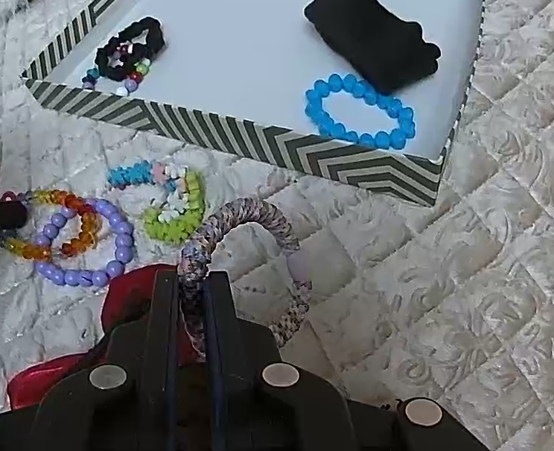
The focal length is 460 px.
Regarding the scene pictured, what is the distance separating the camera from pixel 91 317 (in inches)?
9.00

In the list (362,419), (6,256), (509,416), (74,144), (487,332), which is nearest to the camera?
(362,419)

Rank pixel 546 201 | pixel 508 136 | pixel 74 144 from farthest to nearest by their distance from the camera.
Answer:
1. pixel 74 144
2. pixel 508 136
3. pixel 546 201

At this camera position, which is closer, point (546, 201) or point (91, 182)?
point (546, 201)

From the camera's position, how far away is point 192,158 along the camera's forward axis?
0.282 metres

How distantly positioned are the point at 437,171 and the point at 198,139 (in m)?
0.148

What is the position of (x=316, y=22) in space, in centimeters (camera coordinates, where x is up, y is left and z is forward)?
(13.7, -3.2, 29.6)

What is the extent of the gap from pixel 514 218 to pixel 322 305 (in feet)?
0.352

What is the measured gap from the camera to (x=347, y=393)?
0.609ft

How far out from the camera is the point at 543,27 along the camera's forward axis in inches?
11.06

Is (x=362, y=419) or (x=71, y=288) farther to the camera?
(x=71, y=288)

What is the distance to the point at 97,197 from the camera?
0.281 m

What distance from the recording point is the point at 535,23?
28.4cm

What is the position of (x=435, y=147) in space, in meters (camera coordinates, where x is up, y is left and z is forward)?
(0.040, -0.089, 0.243)

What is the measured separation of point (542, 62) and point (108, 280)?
0.309 metres

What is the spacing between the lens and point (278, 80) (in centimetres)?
30.0

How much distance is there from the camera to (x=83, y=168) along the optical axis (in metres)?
0.301

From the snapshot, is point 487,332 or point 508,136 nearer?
point 487,332

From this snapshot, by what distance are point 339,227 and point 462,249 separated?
0.210 feet

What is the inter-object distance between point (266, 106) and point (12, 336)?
8.37 inches

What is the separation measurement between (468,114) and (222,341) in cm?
22.6

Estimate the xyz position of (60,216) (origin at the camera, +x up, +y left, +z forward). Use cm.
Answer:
(0.4, 13.7, 27.1)

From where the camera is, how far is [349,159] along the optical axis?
8.86 inches
